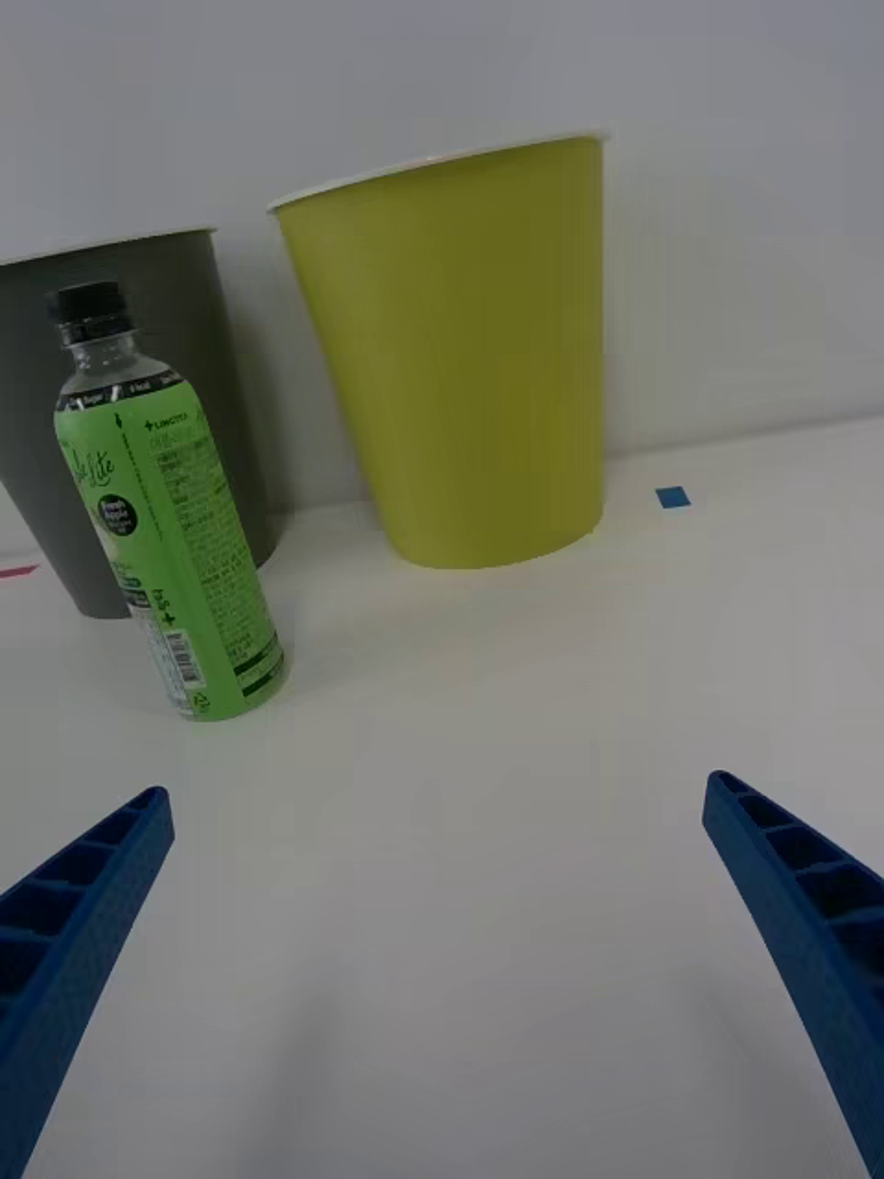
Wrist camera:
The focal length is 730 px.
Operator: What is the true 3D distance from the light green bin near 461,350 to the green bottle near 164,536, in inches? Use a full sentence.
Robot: The real-world distance between the light green bin near 461,350 and the green bottle near 164,536 is approximately 7.5 inches.
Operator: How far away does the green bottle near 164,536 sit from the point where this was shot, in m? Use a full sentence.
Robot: Seen from the camera, the green bottle near 164,536 lies at a depth of 0.322 meters.
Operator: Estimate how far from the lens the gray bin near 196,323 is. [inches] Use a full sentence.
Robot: The range from the camera to the gray bin near 196,323 is 18.0 inches.
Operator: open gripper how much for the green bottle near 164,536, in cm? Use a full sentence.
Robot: To grasp the green bottle near 164,536, the gripper must open about 6.3 centimeters.
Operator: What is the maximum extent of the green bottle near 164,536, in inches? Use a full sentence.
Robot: In the real world, the longest dimension of the green bottle near 164,536 is about 8.2 inches.
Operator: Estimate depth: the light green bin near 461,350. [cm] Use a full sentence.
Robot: The light green bin near 461,350 appears at a camera distance of 40.2 centimeters.
